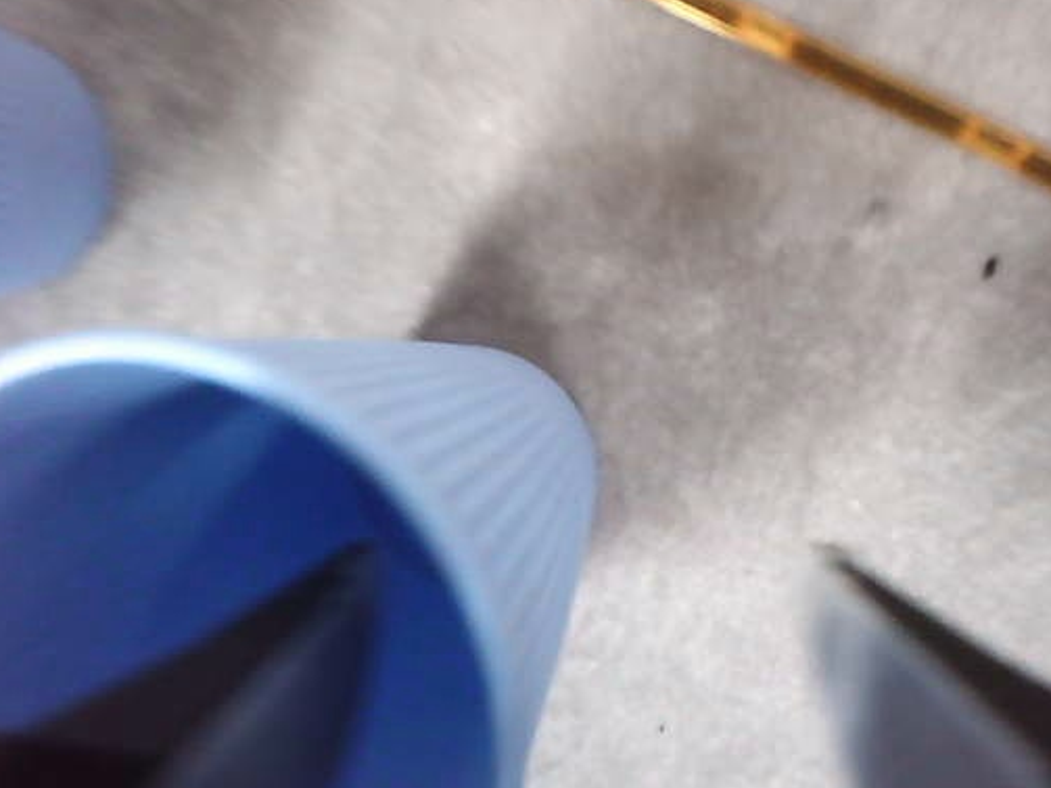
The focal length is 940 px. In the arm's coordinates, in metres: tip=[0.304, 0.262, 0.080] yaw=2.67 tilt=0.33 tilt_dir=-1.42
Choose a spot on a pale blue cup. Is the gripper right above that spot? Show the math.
Pale blue cup: pixel (17, 182)
Going straight down, the gripper lands at: (607, 565)
Error right in the image ≈ -0.120 m
Error up in the image ≈ 0.058 m
Image right, in the arm's axes = (cos(yaw), sin(yaw)) = (cos(2.67), sin(2.67)) = (-0.891, 0.454)
Image up, in the arm's axes = (-sin(yaw), cos(yaw)) = (-0.454, -0.891)
Move = error right × image right + error up × image up = -0.120 × (-0.891, 0.454) + 0.058 × (-0.454, -0.891) = (0.081, -0.106) m
Goal = tip + move = (0.304, 0.262) + (0.081, -0.106) = (0.385, 0.156) m
Distance to move = √(0.081² + (-0.106)²) = 0.133 m
Lined up (within 0.02 m)? 0.133 ≥ 0.02, so no
